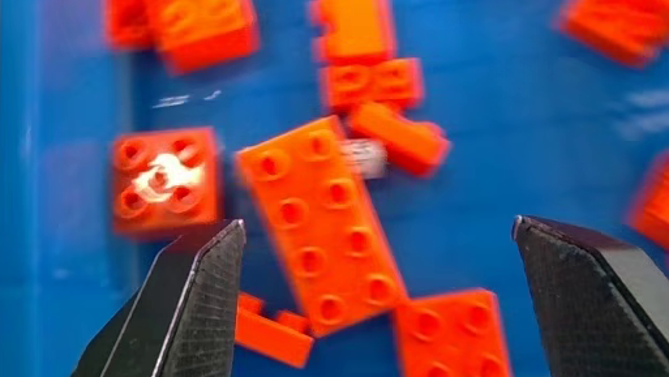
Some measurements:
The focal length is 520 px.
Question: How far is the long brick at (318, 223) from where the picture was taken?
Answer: That's 15.0 cm.

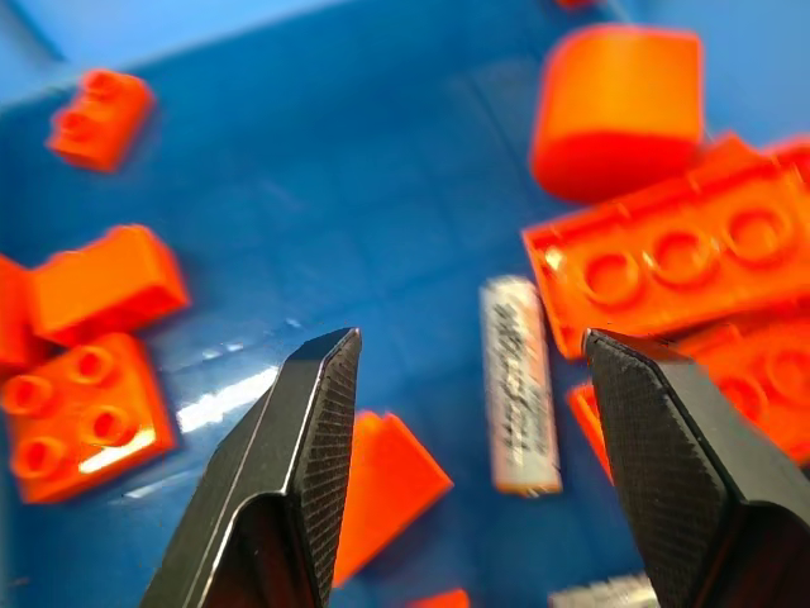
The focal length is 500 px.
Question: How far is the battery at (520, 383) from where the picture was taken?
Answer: That's 11.7 cm.

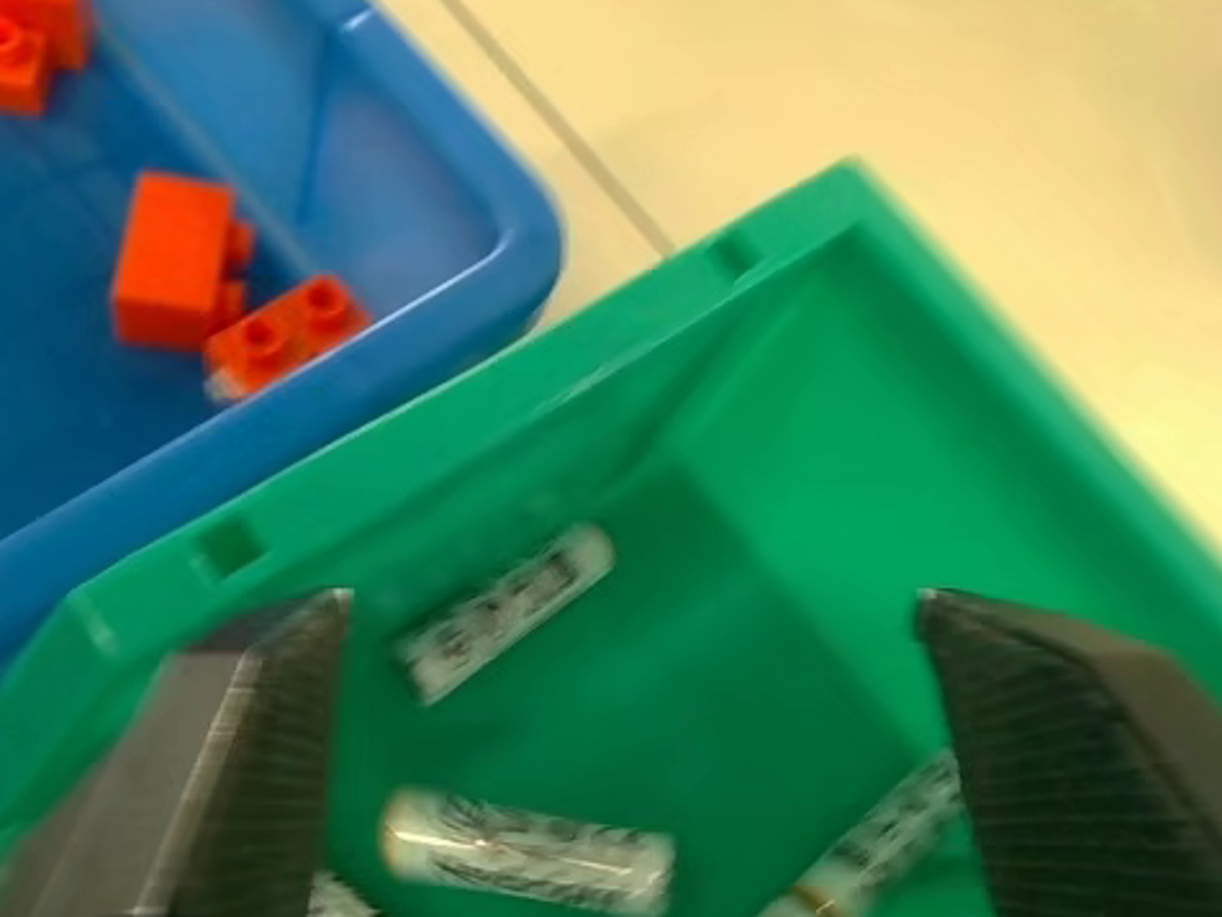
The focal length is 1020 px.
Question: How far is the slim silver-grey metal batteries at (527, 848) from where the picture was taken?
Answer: That's 19.5 cm.

